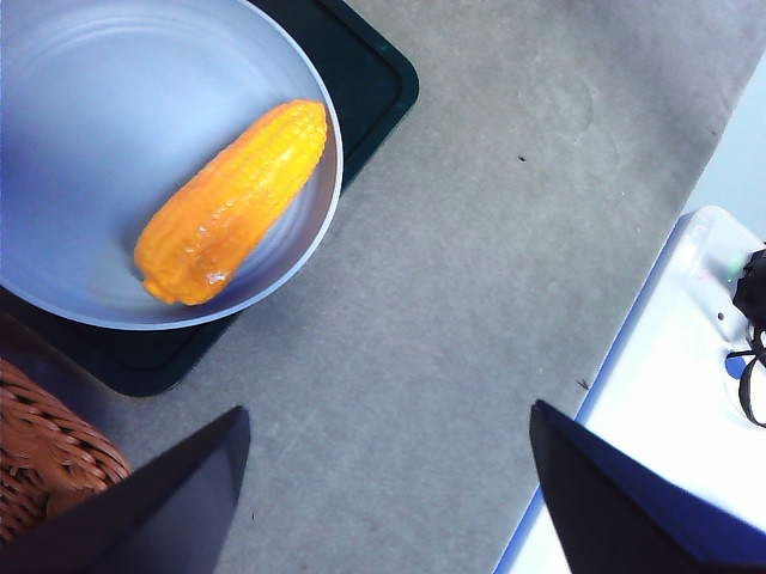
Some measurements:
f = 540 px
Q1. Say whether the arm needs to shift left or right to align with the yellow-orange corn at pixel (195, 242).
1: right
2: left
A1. 2

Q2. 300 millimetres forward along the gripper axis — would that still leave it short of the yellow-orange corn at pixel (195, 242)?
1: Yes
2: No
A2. 2

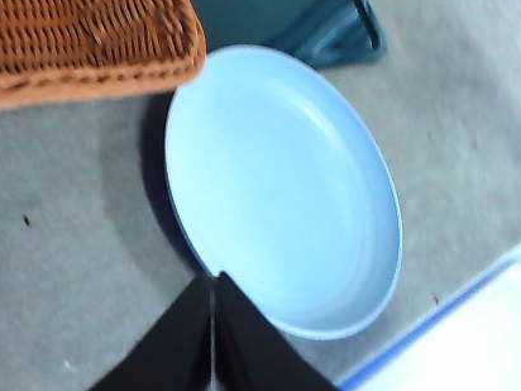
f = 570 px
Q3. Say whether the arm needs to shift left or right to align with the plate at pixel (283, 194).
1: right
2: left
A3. 1

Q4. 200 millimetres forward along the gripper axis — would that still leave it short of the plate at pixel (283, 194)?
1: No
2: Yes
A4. 2

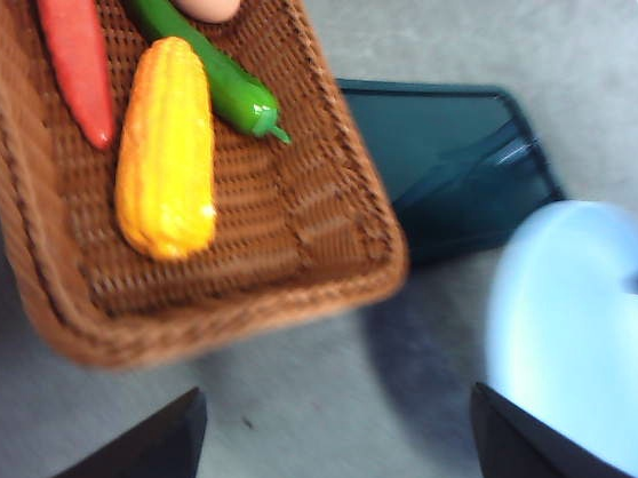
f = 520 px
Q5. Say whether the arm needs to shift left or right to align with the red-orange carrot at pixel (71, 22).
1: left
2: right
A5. 1

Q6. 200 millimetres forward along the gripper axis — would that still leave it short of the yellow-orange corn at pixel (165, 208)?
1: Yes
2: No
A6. 2

